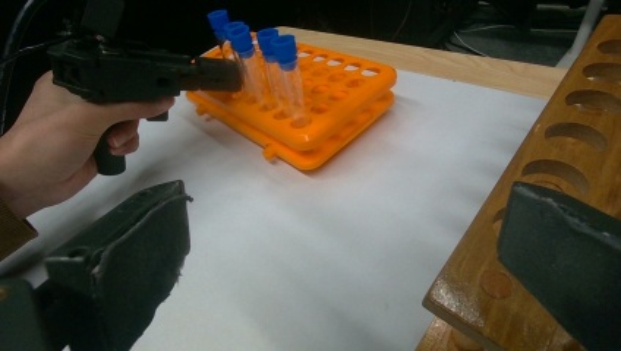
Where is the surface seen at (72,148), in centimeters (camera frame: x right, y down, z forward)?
(-17.5, -2.0, 23.4)

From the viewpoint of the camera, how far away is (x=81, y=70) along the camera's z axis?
0.698 feet

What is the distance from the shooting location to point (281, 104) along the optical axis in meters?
0.258

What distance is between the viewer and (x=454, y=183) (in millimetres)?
244

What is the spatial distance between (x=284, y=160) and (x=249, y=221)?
63 millimetres

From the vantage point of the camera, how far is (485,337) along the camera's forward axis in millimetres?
96

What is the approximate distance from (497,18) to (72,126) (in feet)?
6.836

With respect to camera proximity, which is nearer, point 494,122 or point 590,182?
point 590,182

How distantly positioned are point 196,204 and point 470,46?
5.704 feet

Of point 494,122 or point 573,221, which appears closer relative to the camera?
point 573,221

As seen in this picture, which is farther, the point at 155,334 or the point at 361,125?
the point at 361,125

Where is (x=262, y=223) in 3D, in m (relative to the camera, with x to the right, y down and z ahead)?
(-0.037, 0.038, 0.254)

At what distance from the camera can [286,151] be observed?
27.7cm

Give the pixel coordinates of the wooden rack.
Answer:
[579,132]

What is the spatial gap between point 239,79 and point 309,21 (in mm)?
1374

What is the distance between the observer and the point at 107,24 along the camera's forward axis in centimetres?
22.2

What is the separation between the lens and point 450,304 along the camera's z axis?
4.08 inches

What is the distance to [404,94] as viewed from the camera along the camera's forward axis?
1.111ft
